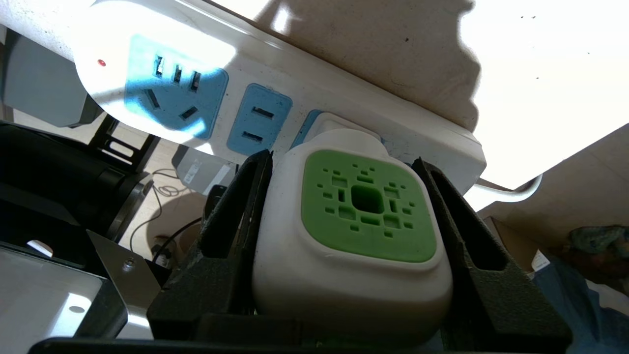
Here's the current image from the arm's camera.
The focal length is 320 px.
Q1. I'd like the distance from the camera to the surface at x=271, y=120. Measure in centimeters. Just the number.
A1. 12.7

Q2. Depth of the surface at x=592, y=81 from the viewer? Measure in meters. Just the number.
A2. 0.137

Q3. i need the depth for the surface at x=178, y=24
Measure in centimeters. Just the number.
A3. 10.6

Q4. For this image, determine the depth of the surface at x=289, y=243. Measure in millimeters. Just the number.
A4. 70

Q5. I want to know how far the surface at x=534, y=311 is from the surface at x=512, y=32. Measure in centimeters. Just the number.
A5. 11.1

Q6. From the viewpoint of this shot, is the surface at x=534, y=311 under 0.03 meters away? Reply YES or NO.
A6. NO

